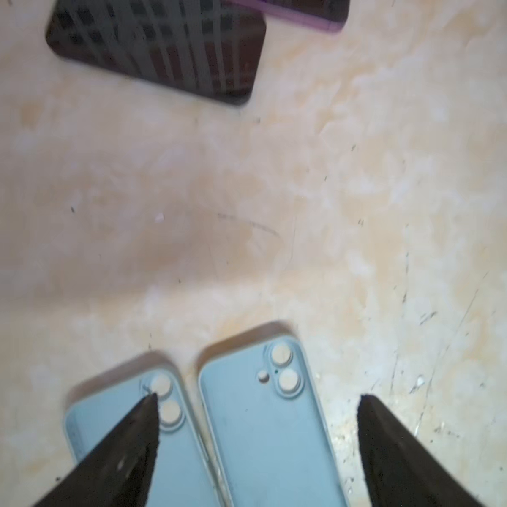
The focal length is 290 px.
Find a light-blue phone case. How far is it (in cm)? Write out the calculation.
Location: (268, 426)
Edge pixels: (216, 449), (323, 418)
Apparent span = √((323 - 216)² + (449 - 418)²) = 111 px
Physical span ≈ 7.7 cm
Depth = focal length × physical span / apparent span = 290 × 7.7 / 111 = 20.1 cm
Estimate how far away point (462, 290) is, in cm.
22.3
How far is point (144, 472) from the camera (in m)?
0.081
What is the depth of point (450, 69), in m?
0.238
